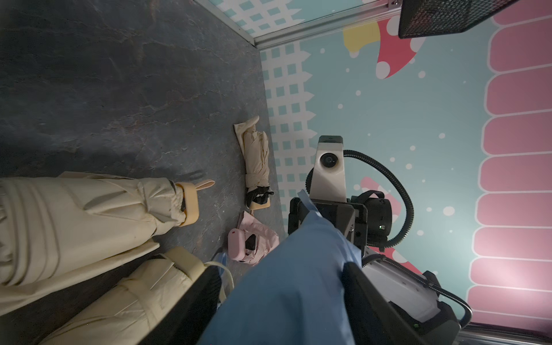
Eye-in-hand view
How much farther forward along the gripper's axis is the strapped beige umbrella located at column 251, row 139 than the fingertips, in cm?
37.3 centimetres
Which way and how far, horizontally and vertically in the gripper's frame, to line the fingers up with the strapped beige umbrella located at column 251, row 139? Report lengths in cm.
6.2 centimetres left; 6.2 centimetres down
